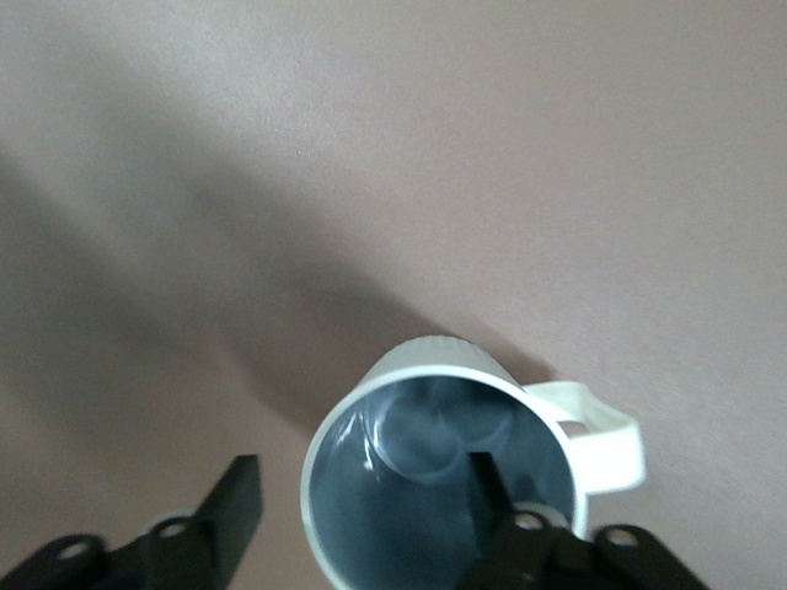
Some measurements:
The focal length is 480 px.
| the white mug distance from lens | 7.8 inches |
